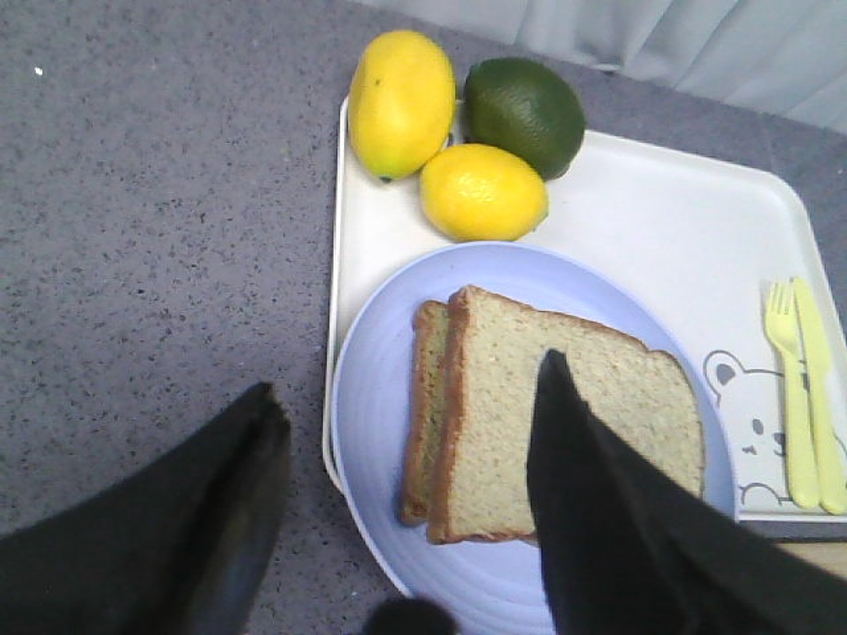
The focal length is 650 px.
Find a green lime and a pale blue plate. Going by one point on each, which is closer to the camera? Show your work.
Green lime: at (526, 111), depth ≈ 36.9 cm
Pale blue plate: at (385, 438), depth ≈ 32.5 cm
Compare the depths: 32.5 < 36.9
Answer: pale blue plate
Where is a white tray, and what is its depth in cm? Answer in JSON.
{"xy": [662, 225], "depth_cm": 47.9}
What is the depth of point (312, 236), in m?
0.372
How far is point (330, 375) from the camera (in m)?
0.342
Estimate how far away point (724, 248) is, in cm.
49.2
